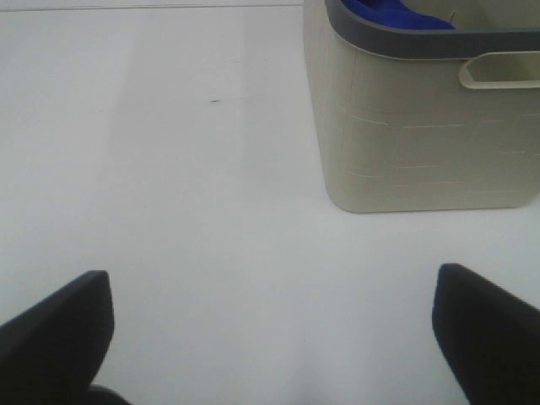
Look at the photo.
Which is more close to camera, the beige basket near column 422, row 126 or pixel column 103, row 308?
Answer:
Pixel column 103, row 308
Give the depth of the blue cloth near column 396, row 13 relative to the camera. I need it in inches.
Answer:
20.6 inches
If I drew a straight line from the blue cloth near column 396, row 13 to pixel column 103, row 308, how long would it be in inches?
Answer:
20.4 inches
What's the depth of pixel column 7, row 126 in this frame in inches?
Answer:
20.6 inches
